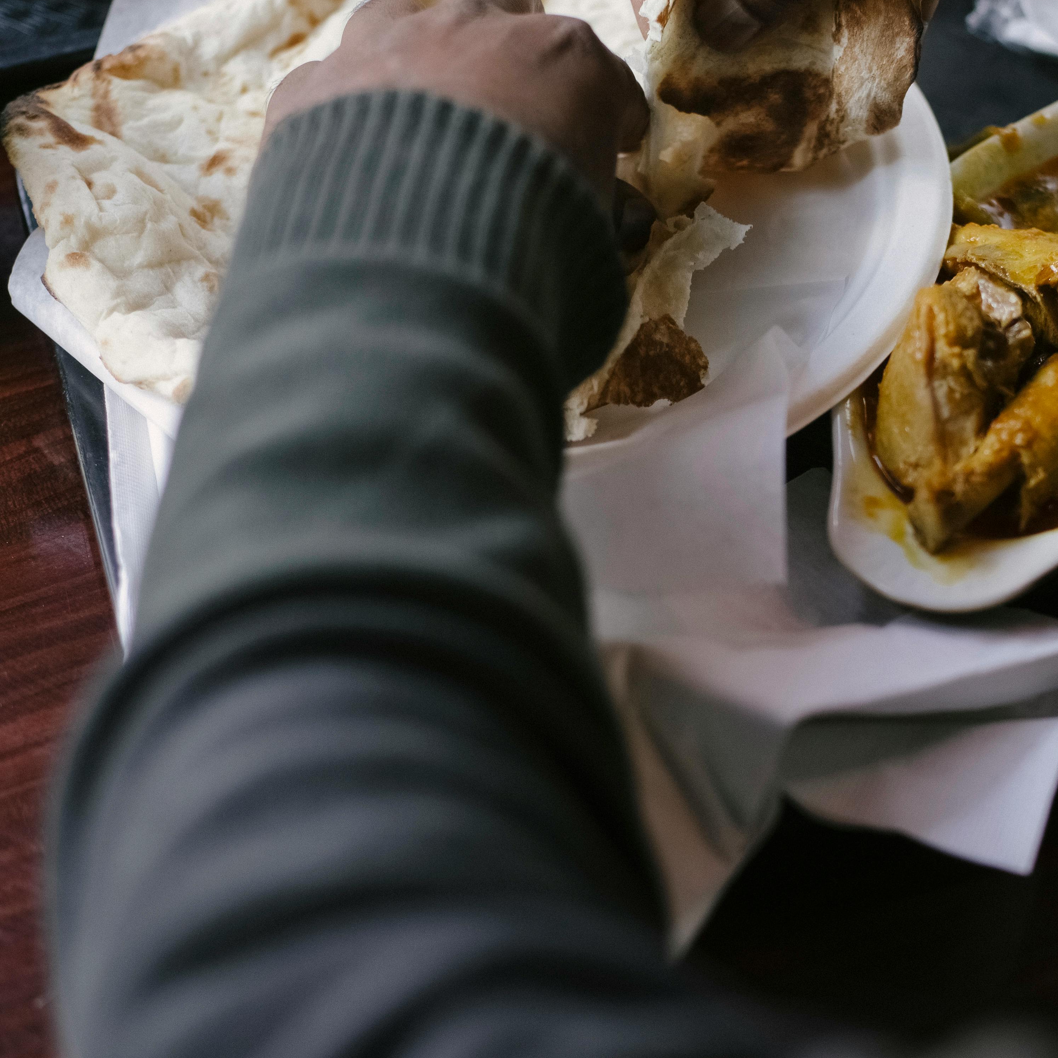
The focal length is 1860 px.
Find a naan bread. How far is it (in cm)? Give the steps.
Pixel: (199, 147)
Edges: (9, 152), (739, 228)
Apparent span = sqrt((739 - 9)**2 + (228 - 152)**2) = 734 px
True span ~ 20.7 cm
Depth = focal length * true span / apparent span = 1860 * 20.7 / 734 = 52.5 cm
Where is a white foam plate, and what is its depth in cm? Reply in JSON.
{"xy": [788, 248], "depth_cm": 53.1}
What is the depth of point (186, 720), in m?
0.31
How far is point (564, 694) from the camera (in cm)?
32.2
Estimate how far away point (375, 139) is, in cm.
36.8
